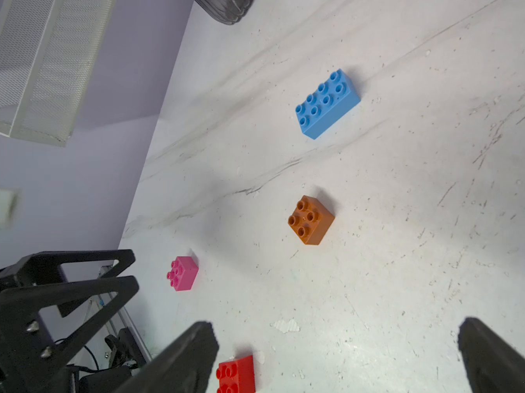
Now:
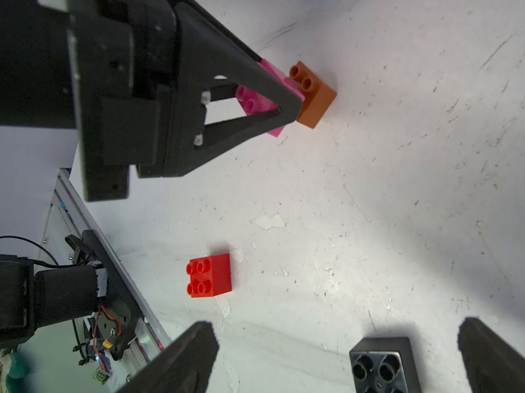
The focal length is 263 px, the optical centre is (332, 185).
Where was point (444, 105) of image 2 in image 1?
[414, 232]
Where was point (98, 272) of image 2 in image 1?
[133, 372]
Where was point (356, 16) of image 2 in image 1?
[344, 158]
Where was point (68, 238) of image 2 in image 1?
[107, 338]
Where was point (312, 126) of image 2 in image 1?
[317, 243]
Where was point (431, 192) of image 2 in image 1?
[413, 304]
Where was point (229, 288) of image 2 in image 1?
[253, 390]
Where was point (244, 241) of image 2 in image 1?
[265, 344]
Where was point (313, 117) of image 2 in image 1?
[318, 236]
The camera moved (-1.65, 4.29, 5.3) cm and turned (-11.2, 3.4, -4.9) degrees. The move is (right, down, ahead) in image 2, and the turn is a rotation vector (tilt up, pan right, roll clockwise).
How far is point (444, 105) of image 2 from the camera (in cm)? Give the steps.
Same point in image 1: (414, 232)
Lens distortion: small, but non-square pixels can throw off triangulation
Estimated depth ~ 15.7 cm
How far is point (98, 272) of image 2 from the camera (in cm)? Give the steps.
Same point in image 1: (133, 372)
Lens distortion: small, but non-square pixels can throw off triangulation
Estimated depth ~ 34.9 cm
